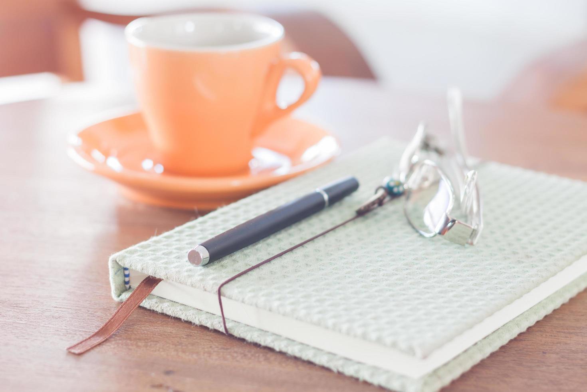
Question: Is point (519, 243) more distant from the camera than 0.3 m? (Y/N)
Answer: Y.

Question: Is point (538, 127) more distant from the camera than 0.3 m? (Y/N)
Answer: Y.

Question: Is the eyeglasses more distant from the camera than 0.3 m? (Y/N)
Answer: Y.

